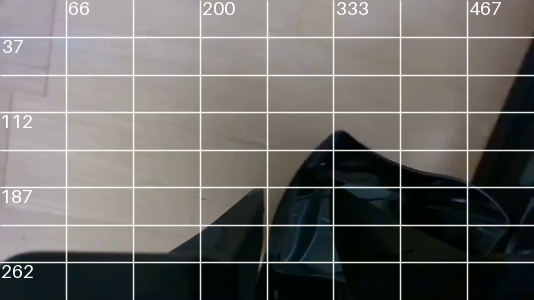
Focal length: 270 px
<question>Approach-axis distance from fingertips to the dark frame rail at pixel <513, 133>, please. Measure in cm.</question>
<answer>2.1 cm</answer>
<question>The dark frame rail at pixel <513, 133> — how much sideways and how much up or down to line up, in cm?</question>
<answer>Right: 10.0 cm, up: 2.1 cm</answer>
